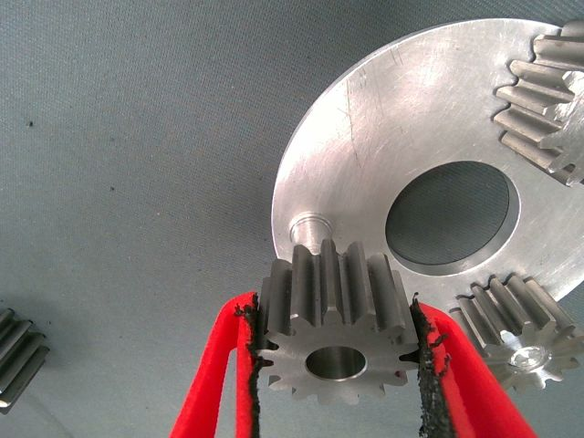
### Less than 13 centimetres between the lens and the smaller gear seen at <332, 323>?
yes

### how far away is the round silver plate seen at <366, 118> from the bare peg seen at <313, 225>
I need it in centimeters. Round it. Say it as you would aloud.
four centimetres

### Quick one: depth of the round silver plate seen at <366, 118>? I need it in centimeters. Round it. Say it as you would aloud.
twelve centimetres

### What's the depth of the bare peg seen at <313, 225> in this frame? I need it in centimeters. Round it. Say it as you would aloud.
thirteen centimetres

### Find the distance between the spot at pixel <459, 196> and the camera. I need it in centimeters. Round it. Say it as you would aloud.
fourteen centimetres

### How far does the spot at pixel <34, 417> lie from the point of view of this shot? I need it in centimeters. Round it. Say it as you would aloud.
twenty-one centimetres

